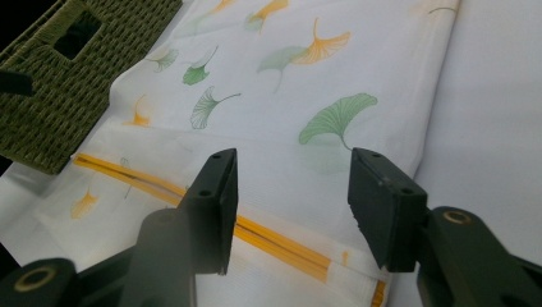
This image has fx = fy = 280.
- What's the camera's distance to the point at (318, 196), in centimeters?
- 16.5 centimeters
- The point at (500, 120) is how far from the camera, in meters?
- 0.136 meters
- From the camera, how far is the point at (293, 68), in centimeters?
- 24.5 centimeters
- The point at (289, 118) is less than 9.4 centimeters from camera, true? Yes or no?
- no
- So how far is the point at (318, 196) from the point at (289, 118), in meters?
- 0.072 meters
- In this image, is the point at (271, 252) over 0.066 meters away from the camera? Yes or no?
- yes
